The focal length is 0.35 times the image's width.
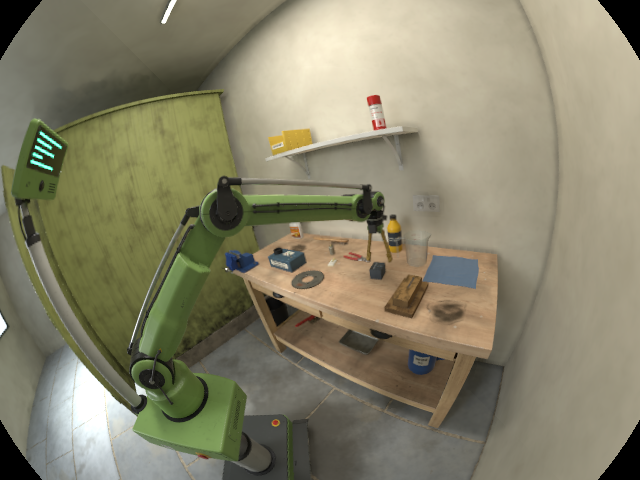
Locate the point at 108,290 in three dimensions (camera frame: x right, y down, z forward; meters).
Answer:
(-1.596, 0.381, 1.094)

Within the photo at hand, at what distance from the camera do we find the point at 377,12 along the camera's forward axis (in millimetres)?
680

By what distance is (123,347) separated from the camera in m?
1.147

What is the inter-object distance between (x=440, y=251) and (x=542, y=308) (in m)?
0.650

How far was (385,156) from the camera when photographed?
1.082 m

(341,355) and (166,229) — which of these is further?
(166,229)

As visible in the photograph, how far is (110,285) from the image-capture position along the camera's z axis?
3.638 feet

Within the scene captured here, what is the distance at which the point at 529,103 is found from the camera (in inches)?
19.54

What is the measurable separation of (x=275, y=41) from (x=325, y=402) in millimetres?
2545

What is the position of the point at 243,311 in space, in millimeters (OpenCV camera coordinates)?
(-778, 728, 2081)

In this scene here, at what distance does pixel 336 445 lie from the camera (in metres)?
0.898

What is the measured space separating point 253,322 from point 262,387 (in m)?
0.867

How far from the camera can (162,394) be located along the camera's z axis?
40.0cm

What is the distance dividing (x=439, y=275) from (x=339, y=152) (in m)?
0.881

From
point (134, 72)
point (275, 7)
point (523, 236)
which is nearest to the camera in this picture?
point (523, 236)

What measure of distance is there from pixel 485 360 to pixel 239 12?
3028 millimetres

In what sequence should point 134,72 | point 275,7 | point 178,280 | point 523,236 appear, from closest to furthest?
point 178,280 < point 523,236 < point 275,7 < point 134,72

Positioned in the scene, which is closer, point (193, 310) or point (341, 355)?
point (341, 355)

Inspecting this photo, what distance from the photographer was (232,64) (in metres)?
1.457

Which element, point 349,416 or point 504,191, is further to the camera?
point 349,416

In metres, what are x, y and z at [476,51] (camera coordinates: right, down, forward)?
(0.682, -0.822, 0.534)

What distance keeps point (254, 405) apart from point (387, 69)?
2.242 m

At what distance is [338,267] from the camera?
113.7 cm
